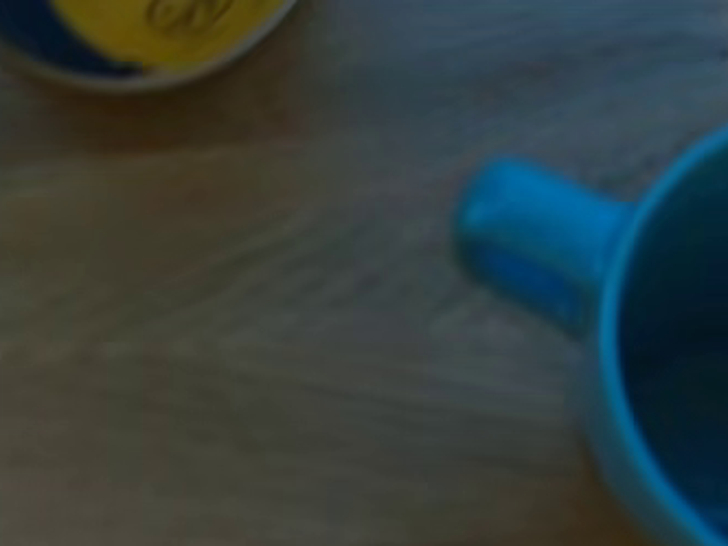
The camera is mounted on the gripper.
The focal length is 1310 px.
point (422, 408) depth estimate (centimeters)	32
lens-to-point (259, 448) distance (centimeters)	32
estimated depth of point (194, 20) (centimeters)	32
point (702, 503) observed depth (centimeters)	31
